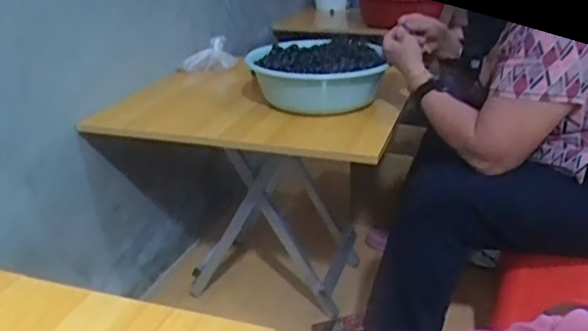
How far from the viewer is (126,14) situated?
125.4 centimetres

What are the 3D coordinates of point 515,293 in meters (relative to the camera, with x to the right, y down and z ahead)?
(0.419, 0.242, 1.090)

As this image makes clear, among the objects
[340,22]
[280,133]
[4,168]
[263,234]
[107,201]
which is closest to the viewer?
[4,168]

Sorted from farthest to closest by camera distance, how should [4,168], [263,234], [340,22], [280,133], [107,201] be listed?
[340,22] > [263,234] > [107,201] > [280,133] > [4,168]

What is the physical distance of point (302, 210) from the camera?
5.345 feet

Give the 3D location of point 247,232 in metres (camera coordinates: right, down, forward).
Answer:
(-0.125, 0.178, 1.538)

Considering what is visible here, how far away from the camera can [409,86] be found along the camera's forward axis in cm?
118.0

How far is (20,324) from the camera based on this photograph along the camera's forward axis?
0.573m

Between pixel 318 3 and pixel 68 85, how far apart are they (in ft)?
5.410

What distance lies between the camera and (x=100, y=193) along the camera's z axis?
126.8 centimetres

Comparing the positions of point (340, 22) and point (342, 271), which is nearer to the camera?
point (342, 271)

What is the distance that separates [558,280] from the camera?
1.039 m

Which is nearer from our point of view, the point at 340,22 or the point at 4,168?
the point at 4,168

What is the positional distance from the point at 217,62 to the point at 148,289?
62.5 centimetres

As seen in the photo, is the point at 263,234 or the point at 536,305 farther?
the point at 263,234

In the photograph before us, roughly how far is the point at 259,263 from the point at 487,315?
23.43 inches

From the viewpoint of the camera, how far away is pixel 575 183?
0.926 metres

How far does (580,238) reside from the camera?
96.2cm

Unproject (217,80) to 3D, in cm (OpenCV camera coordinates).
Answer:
(-19.5, -21.9, 147.5)

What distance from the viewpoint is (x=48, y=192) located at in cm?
111.0

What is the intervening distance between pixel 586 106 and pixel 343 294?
0.938 m

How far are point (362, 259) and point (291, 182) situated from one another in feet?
0.981

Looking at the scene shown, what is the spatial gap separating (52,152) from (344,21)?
1.692 metres
